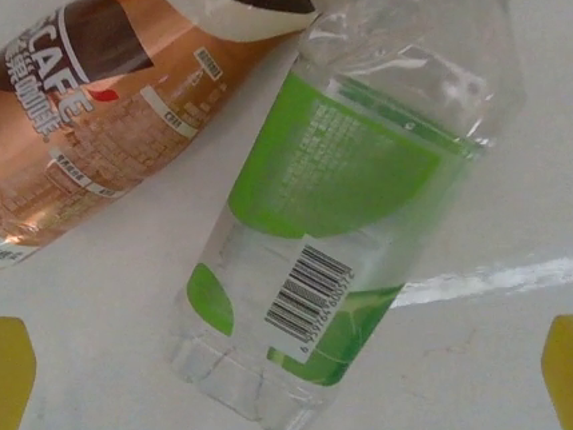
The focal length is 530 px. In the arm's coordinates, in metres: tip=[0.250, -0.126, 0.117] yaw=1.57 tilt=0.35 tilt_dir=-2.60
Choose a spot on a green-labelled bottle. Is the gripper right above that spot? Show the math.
Green-labelled bottle: pixel (365, 162)
Going straight down, the gripper lands at: (316, 261)
Offset right in the image: about 0.012 m
Offset up in the image: about 0.026 m
Image right, in the arm's axes = (cos(yaw), sin(yaw)) = (cos(1.57), sin(1.57)) = (0.001, 1.000)
Image up, in the arm's axes = (-sin(yaw), cos(yaw)) = (-1.000, 0.001)
Move = offset right * image right + offset up * image up = 0.012 * (0.001, 1.000) + 0.026 * (-1.000, 0.001) = (-0.026, 0.012) m
New position = tip + move = (0.250, -0.126) + (-0.026, 0.012) = (0.224, -0.114) m
Length of the move = sqrt((-0.026)^2 + 0.012^2) = 0.029 m
Lined up (within 0.02 m)? 0.029 >= 0.02, so no
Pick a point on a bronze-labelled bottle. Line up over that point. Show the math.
Bronze-labelled bottle: pixel (91, 115)
Going straight down, the gripper lands at: (316, 261)
Offset right in the image: about -0.061 m
Offset up in the image: about 0.037 m
Image right, in the arm's axes = (cos(yaw), sin(yaw)) = (cos(1.57), sin(1.57)) = (0.001, 1.000)
Image up, in the arm's axes = (-sin(yaw), cos(yaw)) = (-1.000, 0.001)
Move = offset right * image right + offset up * image up = -0.061 * (0.001, 1.000) + 0.037 * (-1.000, 0.001) = (-0.037, -0.061) m
New position = tip + move = (0.250, -0.126) + (-0.037, -0.061) = (0.213, -0.187) m
Length of the move = sqrt((-0.037)^2 + (-0.061)^2) = 0.071 m
Already lined up (within 0.02 m)? 0.071 >= 0.02, so no
